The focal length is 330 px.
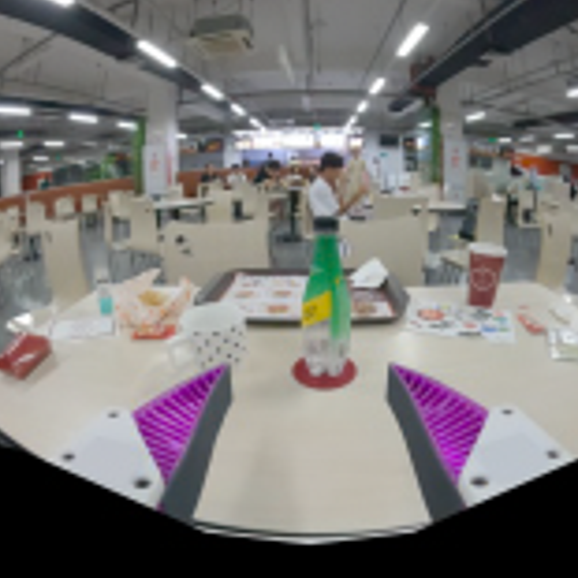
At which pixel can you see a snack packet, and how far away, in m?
[151, 311], 0.565 m

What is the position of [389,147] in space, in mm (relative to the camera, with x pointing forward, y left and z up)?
(6771, -2316, 3244)

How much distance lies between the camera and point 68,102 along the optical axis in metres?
5.287

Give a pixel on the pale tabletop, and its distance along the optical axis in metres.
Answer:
(303, 449), 0.313 metres

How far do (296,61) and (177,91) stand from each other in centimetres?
292.7

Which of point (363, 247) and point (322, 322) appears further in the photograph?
point (363, 247)

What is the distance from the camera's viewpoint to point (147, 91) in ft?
19.437

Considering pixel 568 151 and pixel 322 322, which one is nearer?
pixel 322 322

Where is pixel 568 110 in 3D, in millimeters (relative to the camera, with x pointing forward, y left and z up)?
(4552, -6658, 4015)

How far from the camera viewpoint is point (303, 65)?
212.06 inches

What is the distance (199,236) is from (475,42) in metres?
4.755

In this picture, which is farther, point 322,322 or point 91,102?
point 91,102

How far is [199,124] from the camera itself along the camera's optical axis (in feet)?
23.024

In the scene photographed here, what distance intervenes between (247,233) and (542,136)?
326.02 inches

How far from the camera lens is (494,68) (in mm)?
4267

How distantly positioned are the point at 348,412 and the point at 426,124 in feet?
25.767

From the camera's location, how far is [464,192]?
20.183ft

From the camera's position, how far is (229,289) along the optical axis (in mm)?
757

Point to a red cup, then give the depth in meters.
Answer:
(482,277), 0.578 meters

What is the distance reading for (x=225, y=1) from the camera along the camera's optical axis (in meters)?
3.095

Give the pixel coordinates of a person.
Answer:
(326, 195)
